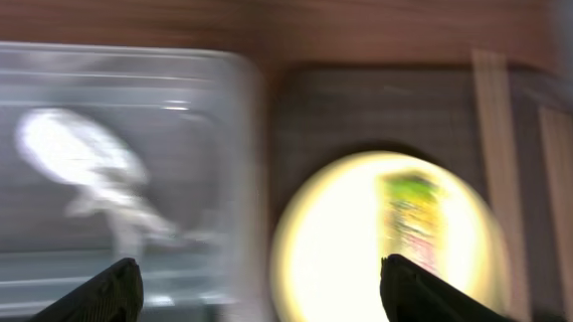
Prompt: Which side of the gripper, from the camera's view, would an incorrect description put the white plastic scrap at [84, 162] on, left or right?
Response: right

Prompt: From the camera's perspective, if the gripper moves sideways to knock the white plastic scrap at [84, 162] aside, is the gripper side farthest from the white plastic scrap at [84, 162] its left or right?
Response: right

